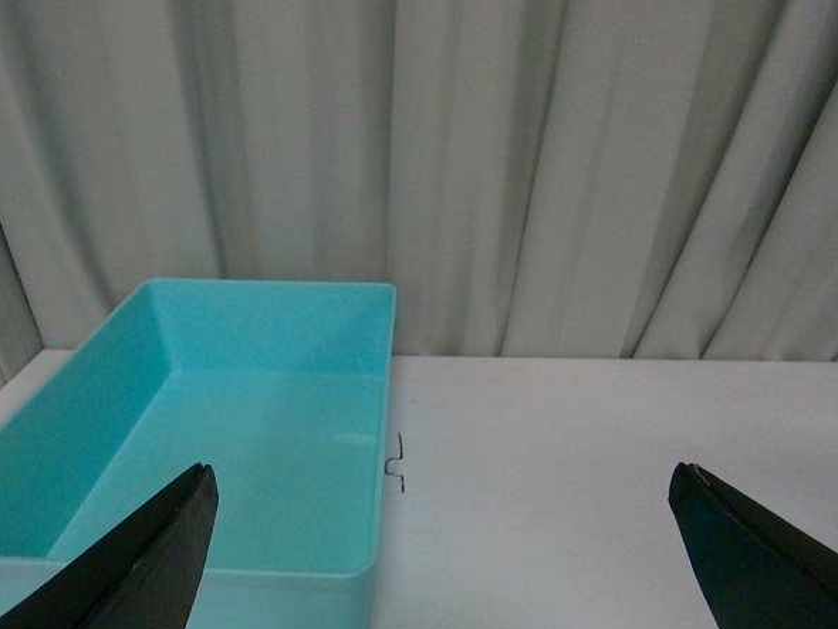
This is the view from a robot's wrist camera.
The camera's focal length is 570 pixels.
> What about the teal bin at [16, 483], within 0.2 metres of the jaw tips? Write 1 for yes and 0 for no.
0
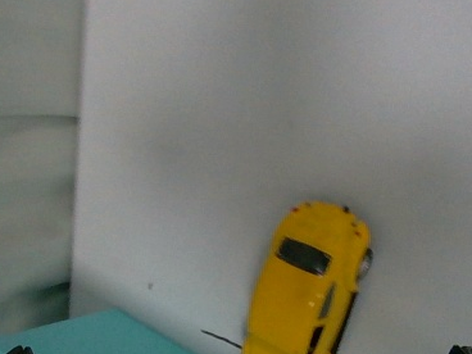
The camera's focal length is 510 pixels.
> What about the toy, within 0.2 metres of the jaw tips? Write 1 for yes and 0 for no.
1
